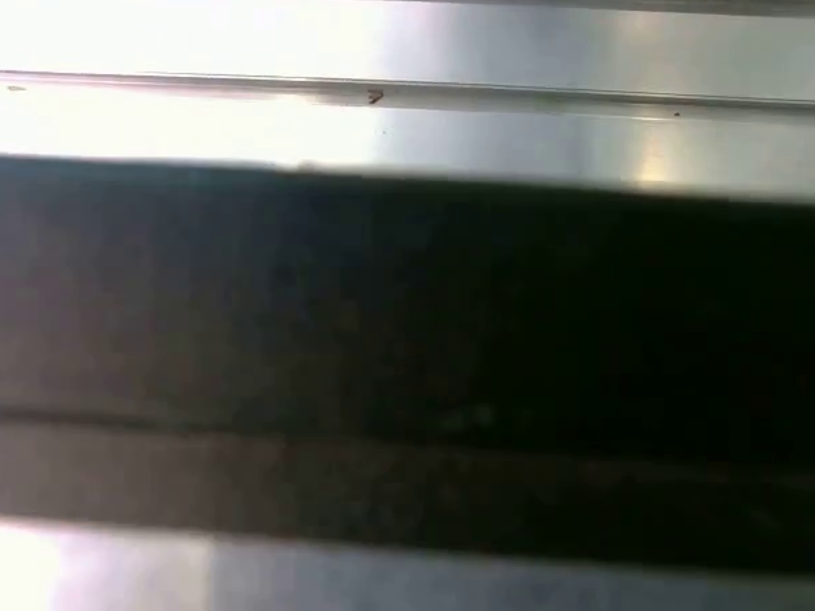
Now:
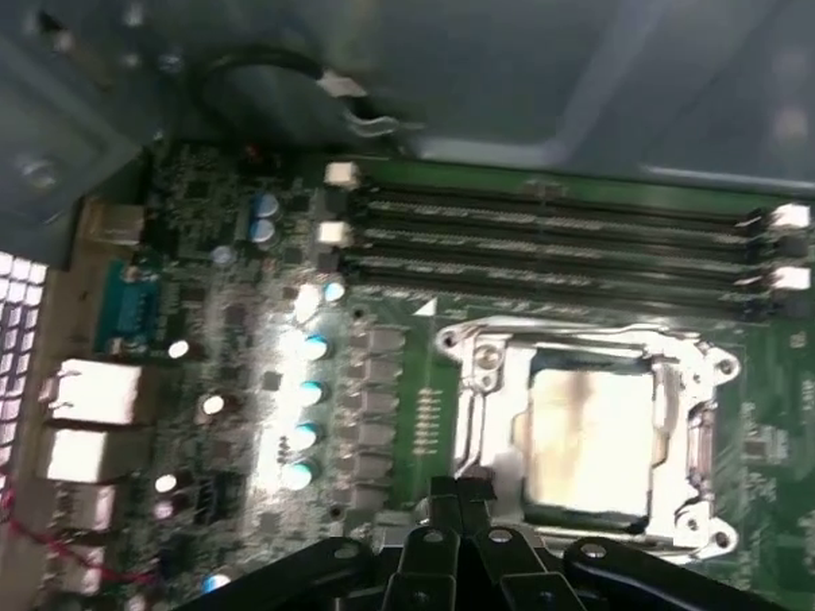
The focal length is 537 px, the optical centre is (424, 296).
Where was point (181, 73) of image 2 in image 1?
out of view
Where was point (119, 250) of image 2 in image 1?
out of view
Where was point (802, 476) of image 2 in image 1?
out of view
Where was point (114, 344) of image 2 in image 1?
out of view
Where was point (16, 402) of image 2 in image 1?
out of view
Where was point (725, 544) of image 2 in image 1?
out of view
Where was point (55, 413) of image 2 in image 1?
out of view
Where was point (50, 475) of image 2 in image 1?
out of view
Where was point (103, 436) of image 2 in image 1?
out of view
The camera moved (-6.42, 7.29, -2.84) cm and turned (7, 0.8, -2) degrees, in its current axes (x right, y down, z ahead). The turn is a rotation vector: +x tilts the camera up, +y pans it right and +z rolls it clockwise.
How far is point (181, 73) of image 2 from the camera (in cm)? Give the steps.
In image 1: out of view, so can't triangulate
Depth: about 14.9 cm
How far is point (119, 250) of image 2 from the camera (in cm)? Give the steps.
In image 1: out of view, so can't triangulate
Depth: about 17.8 cm
